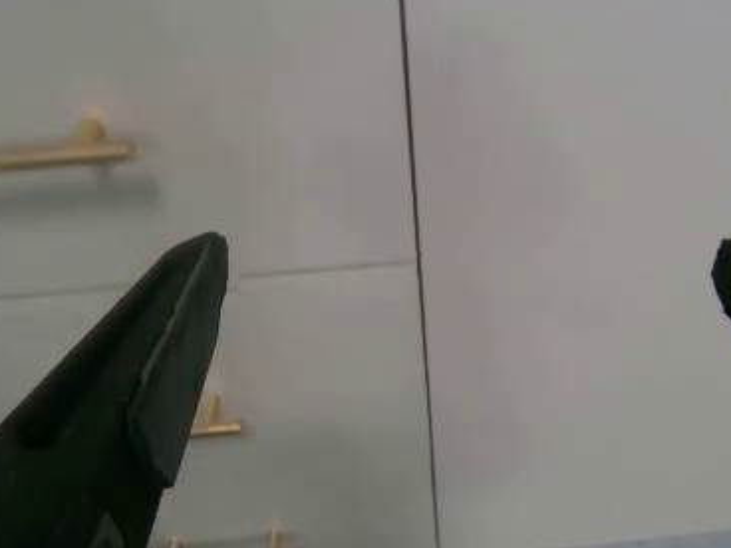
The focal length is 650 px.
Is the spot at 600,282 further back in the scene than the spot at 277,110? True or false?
true
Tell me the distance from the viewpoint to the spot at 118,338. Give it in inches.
3.8
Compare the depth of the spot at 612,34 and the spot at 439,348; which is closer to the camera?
spot at 612,34
